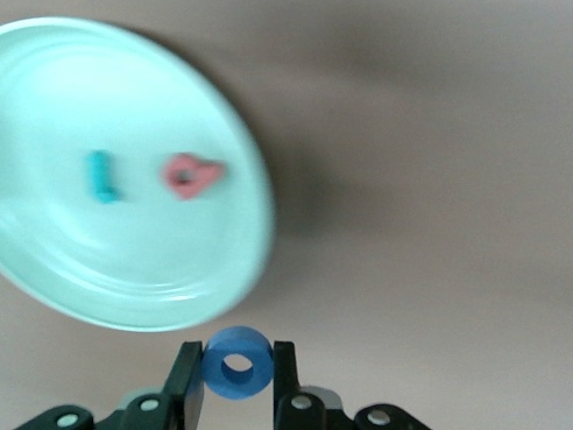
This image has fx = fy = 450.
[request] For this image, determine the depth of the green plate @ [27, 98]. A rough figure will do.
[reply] 24 cm.
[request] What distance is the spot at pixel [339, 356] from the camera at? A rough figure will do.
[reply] 32 cm.
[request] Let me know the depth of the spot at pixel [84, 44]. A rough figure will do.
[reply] 22 cm.
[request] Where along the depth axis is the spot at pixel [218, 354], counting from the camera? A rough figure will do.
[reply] 15 cm.
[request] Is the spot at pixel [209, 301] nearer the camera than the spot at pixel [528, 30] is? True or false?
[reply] False.
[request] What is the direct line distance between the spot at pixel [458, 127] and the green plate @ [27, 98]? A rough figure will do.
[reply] 23 cm.
